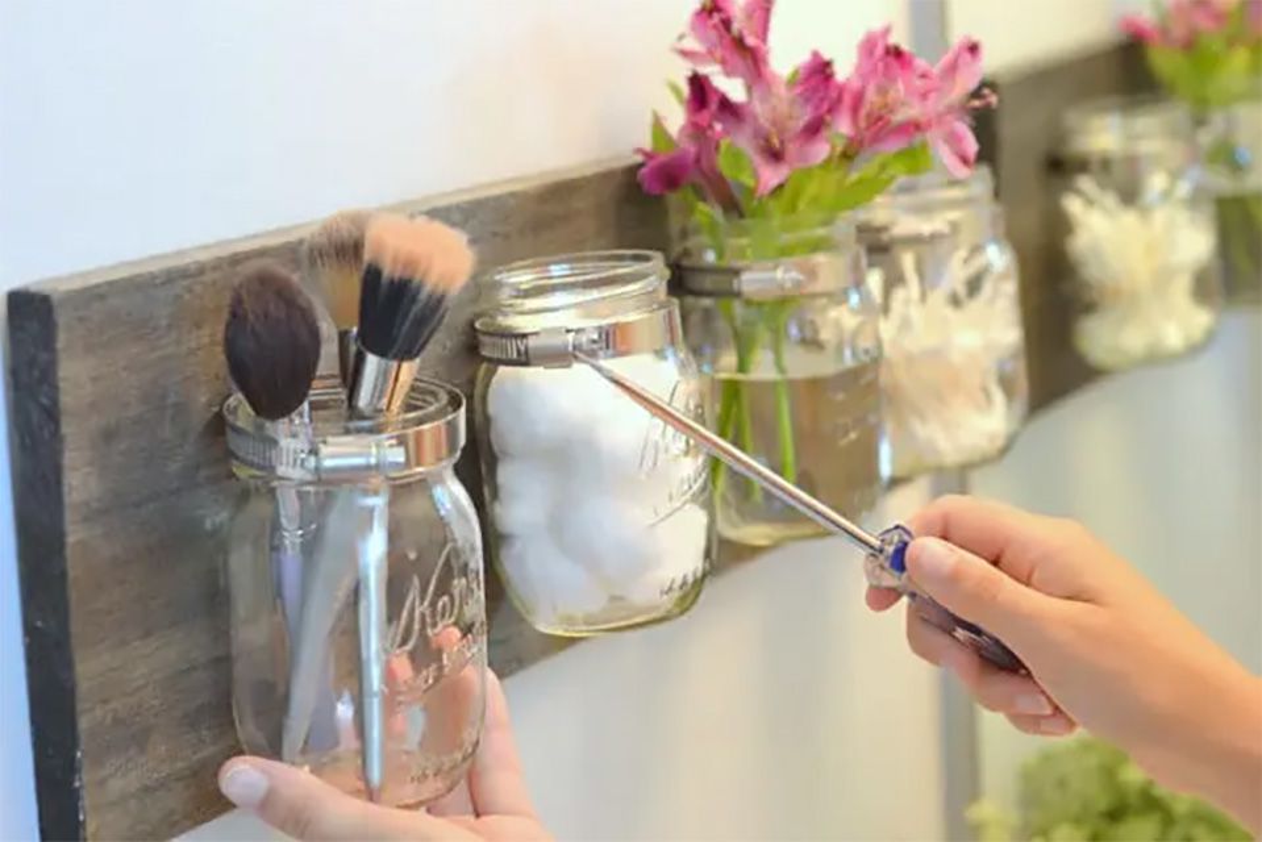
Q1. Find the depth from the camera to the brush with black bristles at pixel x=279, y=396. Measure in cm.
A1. Roughly 81.6 cm.

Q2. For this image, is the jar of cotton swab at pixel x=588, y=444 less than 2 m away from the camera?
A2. Yes.

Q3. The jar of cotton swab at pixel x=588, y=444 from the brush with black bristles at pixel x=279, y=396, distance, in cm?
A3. Roughly 13.0 cm.

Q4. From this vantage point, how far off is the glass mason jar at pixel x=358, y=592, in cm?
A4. Roughly 83.8 cm.

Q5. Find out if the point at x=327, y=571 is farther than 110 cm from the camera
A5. No.

